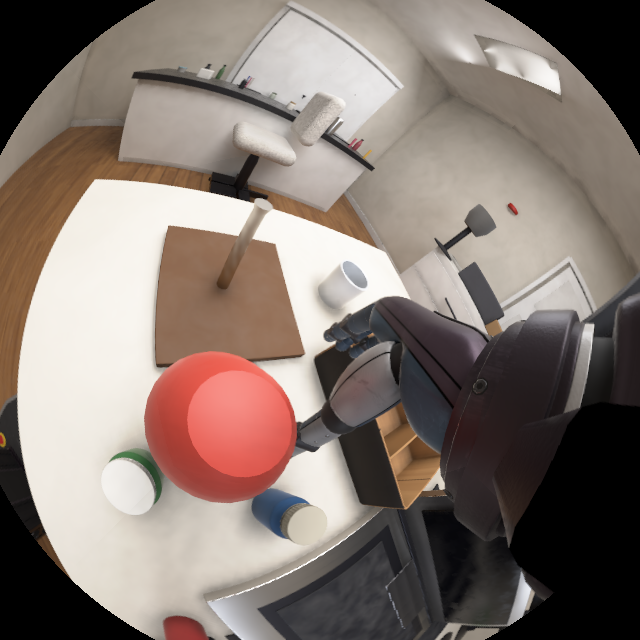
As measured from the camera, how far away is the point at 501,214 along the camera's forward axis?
5.489 feet

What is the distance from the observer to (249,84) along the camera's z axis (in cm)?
127.5

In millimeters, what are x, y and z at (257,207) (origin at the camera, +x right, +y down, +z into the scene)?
(-65, -116, 197)

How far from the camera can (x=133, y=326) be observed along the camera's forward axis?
0.204 m

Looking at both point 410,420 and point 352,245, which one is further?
point 352,245

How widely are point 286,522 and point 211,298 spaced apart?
28.8 cm

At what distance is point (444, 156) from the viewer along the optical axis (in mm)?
2091

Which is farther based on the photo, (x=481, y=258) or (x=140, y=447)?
(x=481, y=258)

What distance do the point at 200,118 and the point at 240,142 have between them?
0.660m

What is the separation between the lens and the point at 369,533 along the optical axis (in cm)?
21.9

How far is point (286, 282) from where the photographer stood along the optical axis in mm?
411

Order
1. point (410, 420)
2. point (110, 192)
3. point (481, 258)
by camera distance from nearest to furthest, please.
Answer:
point (410, 420) < point (110, 192) < point (481, 258)

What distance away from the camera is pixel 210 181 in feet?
4.773

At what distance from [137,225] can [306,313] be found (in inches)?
14.13

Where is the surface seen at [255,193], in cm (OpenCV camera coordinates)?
(-59.4, -116.4, 170.2)

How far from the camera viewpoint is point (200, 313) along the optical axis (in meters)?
0.261

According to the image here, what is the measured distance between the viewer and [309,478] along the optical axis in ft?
0.819

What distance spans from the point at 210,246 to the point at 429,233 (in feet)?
9.372

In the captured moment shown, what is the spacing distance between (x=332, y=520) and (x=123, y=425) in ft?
1.014

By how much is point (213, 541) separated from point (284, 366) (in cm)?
27.3

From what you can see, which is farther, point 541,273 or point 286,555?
point 541,273

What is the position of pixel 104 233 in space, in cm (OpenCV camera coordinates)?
(-35.2, -14.1, 20.7)

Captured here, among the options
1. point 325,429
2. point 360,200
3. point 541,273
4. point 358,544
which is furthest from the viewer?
point 360,200
